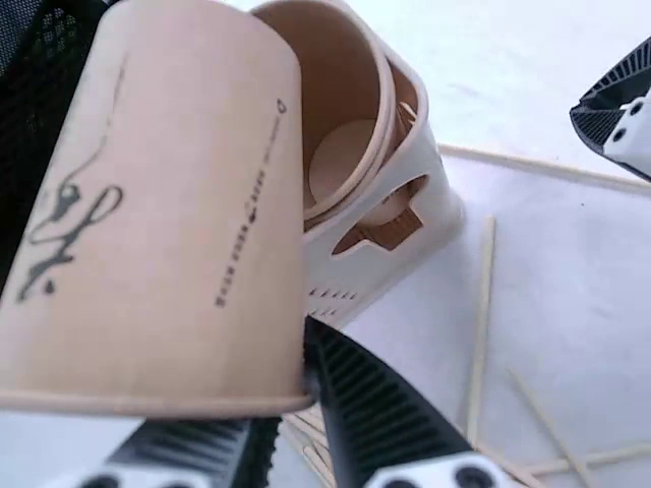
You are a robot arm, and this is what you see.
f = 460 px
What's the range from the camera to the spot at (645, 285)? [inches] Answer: About 9.6 inches.
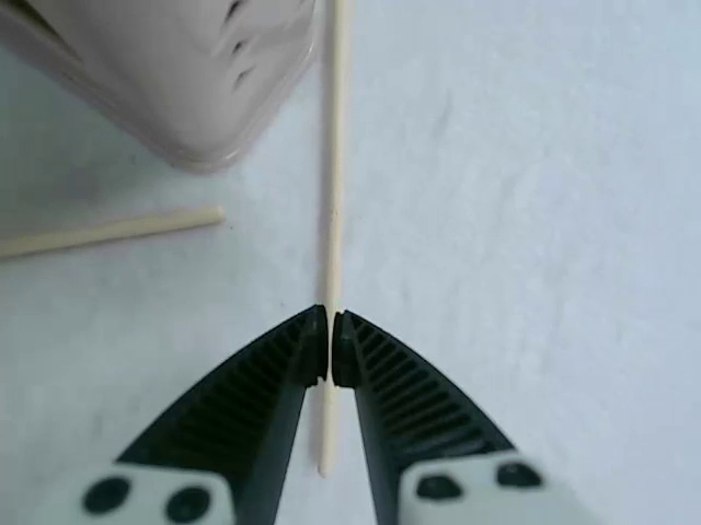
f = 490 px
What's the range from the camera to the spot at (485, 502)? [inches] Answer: About 2.9 inches.
